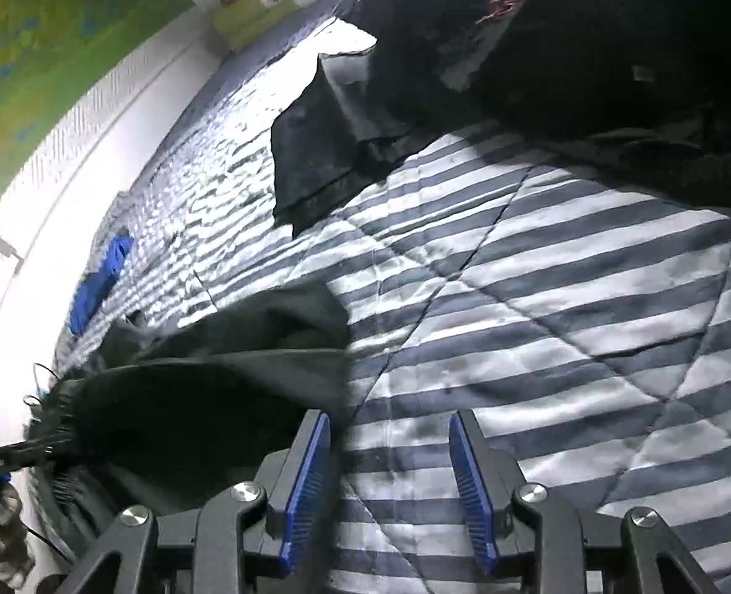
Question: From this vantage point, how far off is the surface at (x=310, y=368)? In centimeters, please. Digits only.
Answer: 17.5

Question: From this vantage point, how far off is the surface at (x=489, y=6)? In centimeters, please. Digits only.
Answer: 17.6

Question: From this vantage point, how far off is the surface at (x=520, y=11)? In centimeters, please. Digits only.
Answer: 16.3

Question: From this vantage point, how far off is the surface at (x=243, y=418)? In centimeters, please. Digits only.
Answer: 17.4

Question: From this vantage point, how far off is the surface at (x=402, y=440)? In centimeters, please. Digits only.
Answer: 15.0

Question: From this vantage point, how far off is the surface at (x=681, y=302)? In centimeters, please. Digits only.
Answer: 10.7

